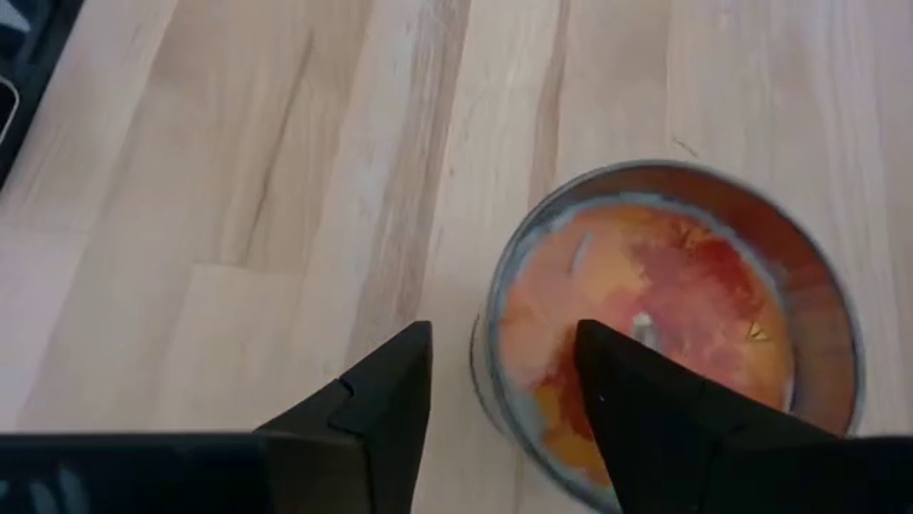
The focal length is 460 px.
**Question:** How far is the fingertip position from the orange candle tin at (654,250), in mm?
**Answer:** approximately 44 mm

